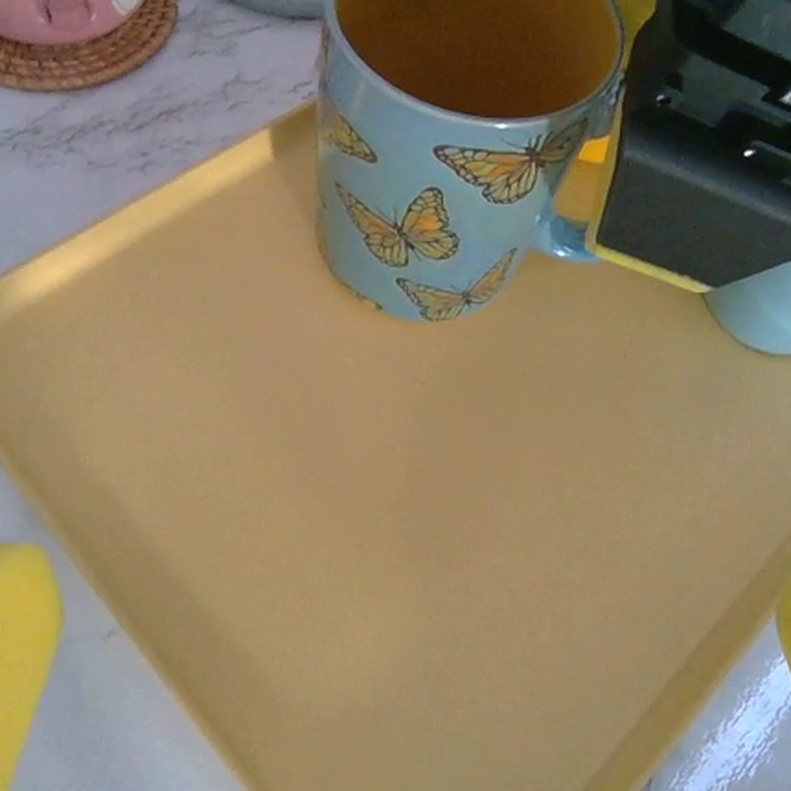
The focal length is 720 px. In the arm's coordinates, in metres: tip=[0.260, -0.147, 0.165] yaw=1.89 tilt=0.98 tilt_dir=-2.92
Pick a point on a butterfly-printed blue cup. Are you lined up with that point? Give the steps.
Butterfly-printed blue cup: at (473, 52)
Going straight down, the gripper lands at: (349, 663)
Error right in the image: about 0.029 m
Error up in the image: about 0.196 m
Image right, in the arm's axes = (cos(yaw), sin(yaw)) = (cos(1.89), sin(1.89)) = (-0.314, 0.949)
Image up, in the arm's axes = (-sin(yaw), cos(yaw)) = (-0.949, -0.314)
Move = error right * image right + error up * image up = 0.029 * (-0.314, 0.949) + 0.196 * (-0.949, -0.314) = (-0.195, -0.034) m
Target = tip + move = (0.260, -0.147) + (-0.195, -0.034) = (0.065, -0.181) m
Distance to move = sqrt((-0.195)^2 + (-0.034)^2) = 0.198 m
Lined up (within 0.02 m)? 0.198 >= 0.02, so no
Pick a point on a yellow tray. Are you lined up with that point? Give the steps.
Yellow tray: at (453, 563)
Going straight down, the gripper lands at: (349, 663)
Error right in the image: about 0.034 m
Error up in the image: about 0.032 m
Image right, in the arm's axes = (cos(yaw), sin(yaw)) = (cos(1.89), sin(1.89)) = (-0.314, 0.949)
Image up, in the arm's axes = (-sin(yaw), cos(yaw)) = (-0.949, -0.314)
Move = error right * image right + error up * image up = 0.034 * (-0.314, 0.949) + 0.032 * (-0.949, -0.314) = (-0.041, 0.022) m
Target = tip + move = (0.260, -0.147) + (-0.041, 0.022) = (0.219, -0.125) m
Distance to move = sqrt((-0.041)^2 + 0.022^2) = 0.047 m
Lined up (within 0.02 m)? 0.047 >= 0.02, so no
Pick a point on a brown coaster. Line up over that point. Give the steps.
Brown coaster: at (28, 67)
Going straight down, the gripper lands at: (349, 663)
Error right in the image: about -0.153 m
Error up in the image: about 0.236 m
Image right, in the arm's axes = (cos(yaw), sin(yaw)) = (cos(1.89), sin(1.89)) = (-0.314, 0.949)
Image up, in the arm's axes = (-sin(yaw), cos(yaw)) = (-0.949, -0.314)
Move = error right * image right + error up * image up = -0.153 * (-0.314, 0.949) + 0.236 * (-0.949, -0.314) = (-0.176, -0.219) m
Target = tip + move = (0.260, -0.147) + (-0.176, -0.219) = (0.084, -0.366) m
Distance to move = sqrt((-0.176)^2 + (-0.219)^2) = 0.281 m
Lined up to begin with (within 0.02 m)? 0.281 >= 0.02, so no
